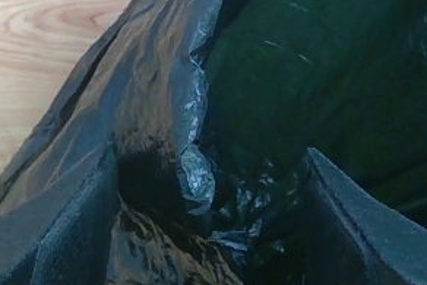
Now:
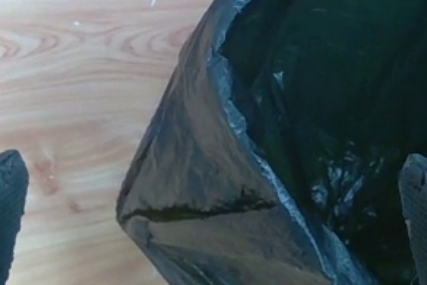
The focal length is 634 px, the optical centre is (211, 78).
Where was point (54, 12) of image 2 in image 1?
out of view
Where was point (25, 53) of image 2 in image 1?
out of view
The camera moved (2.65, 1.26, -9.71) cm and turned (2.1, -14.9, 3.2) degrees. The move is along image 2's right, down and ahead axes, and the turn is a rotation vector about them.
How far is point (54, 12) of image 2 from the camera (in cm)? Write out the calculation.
Match in image 1: out of view, so can't triangulate
Depth ≈ 48.1 cm
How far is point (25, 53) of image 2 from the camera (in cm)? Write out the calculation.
Match in image 1: out of view, so can't triangulate
Depth ≈ 46.4 cm
